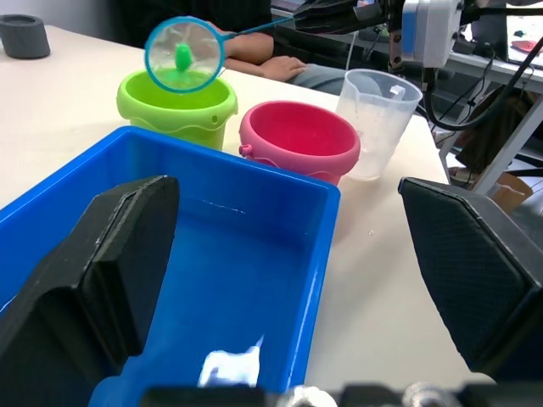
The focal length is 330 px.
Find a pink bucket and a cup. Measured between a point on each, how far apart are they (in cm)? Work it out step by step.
Pink bucket: pixel (304, 139), depth: about 37.7 cm
Cup: pixel (377, 103), depth: about 36.4 cm
Offset in the image plane: about 8.8 cm
Depth offset = 37.7 - 36.4 = 1.3 cm
Distance = sqrt(offset in the image plane^2 + depth offset^2) = sqrt(8.8^2 + 1.3^2) = 8.9 cm
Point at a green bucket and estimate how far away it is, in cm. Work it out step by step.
Location: (195, 116)
Opposite edges: (120, 85), (229, 117)
Size in the image = sqrt((229 - 120)^2 + (117 - 85)^2) = 114 px
Physical size: about 10.7 cm
Depth = focal length * physical size / size in the image = 330 * 10.7 / 114 = 31.0 cm
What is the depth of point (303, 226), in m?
0.293
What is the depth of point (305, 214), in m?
0.286
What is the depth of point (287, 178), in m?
0.272
